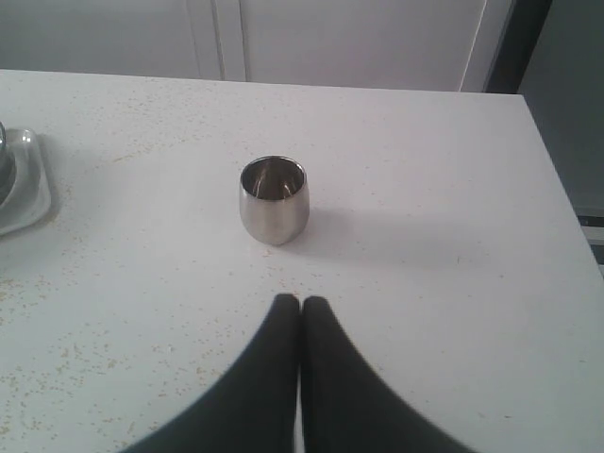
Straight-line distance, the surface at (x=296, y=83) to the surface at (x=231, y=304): 87.5 centimeters.
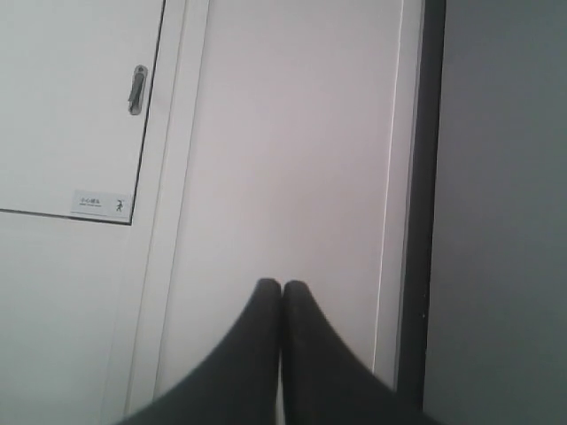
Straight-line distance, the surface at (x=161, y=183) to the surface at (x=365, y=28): 74.8 centimeters.
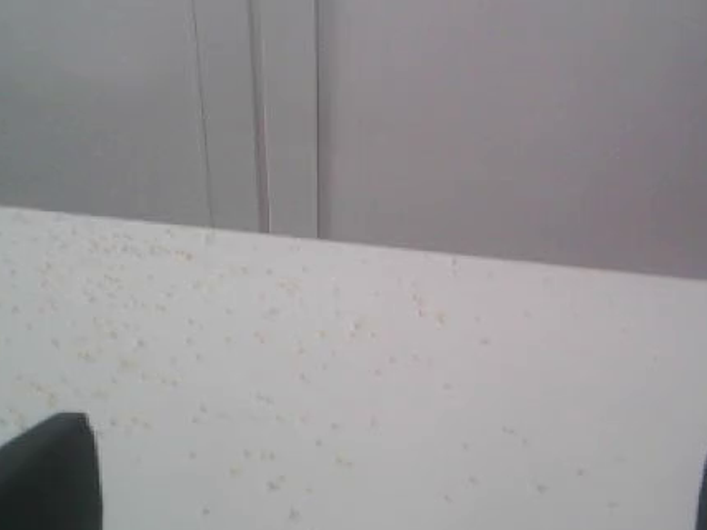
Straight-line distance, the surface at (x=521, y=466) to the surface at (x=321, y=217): 64.5 centimeters.
